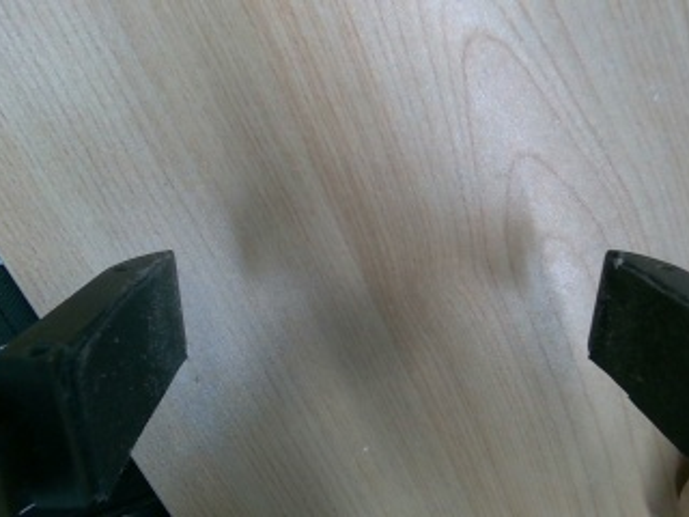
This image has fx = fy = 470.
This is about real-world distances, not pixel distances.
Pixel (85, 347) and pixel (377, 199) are 71 mm apart.
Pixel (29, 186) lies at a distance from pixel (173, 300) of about 55 mm.
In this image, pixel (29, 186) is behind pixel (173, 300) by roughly 25 mm.
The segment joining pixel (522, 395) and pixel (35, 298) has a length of 128 mm.
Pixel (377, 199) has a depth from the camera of 113 mm.
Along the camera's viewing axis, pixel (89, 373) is 61 mm out.
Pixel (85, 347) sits 61 mm from the camera.
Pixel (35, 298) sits 119 mm from the camera.
